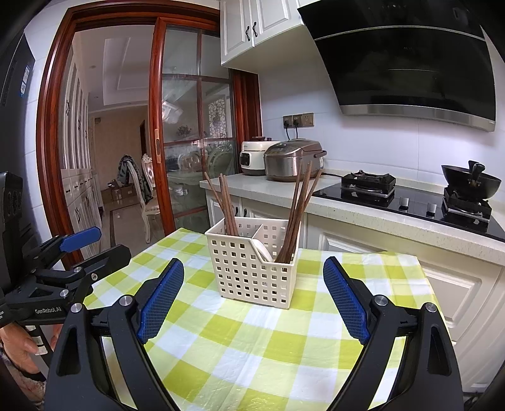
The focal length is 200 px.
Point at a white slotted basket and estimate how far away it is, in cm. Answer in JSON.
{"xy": [244, 277], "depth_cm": 32.1}
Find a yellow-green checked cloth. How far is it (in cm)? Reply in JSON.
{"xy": [220, 353], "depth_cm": 23.6}
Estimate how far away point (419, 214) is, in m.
0.415
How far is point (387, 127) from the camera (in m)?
0.796
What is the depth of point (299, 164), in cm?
92.4
